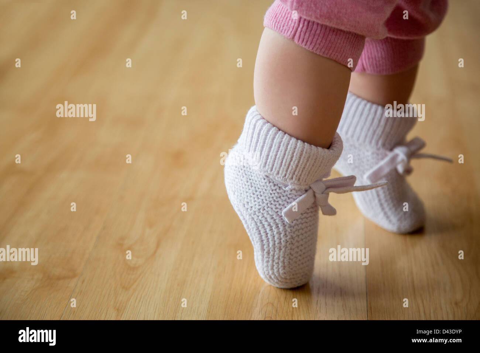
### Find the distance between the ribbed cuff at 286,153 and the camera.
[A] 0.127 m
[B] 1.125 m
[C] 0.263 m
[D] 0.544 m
D

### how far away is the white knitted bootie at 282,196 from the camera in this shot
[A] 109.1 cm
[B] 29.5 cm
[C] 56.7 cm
C

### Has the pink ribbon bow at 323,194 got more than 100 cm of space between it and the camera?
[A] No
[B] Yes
A

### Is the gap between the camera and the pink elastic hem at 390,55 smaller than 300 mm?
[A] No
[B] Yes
A

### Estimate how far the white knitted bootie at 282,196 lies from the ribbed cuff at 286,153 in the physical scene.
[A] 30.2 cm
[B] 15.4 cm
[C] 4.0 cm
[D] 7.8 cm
C

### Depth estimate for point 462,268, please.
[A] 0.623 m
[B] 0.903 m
A

